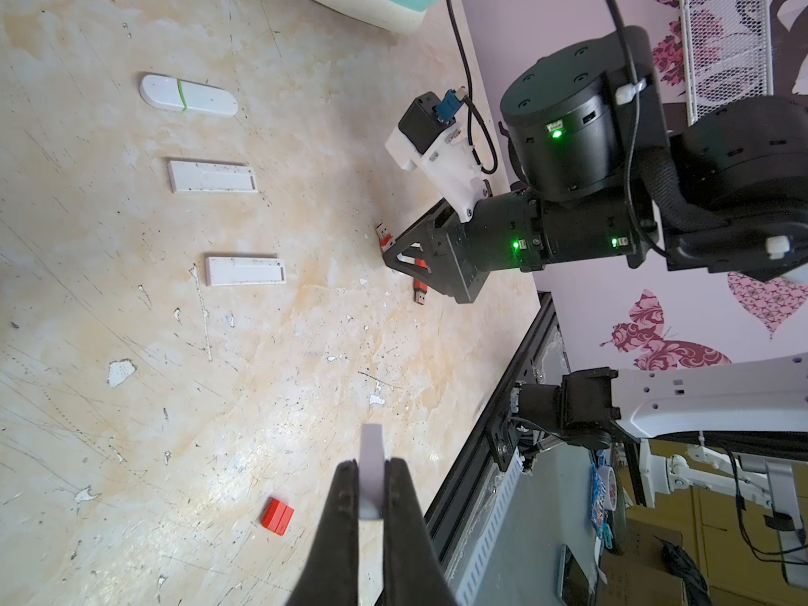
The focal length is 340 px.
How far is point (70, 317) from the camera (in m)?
0.167
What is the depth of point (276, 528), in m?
0.224
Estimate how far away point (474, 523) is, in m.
0.403
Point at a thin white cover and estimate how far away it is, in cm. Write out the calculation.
Pixel: (370, 445)
Opposite edges: (371, 423), (371, 520)
Span in pixels = 520 - 423 = 97 px
Actual span ~ 2.7 cm
Depth = focal length * actual span / span in pixels = 340 * 2.7 / 97 = 9.5 cm
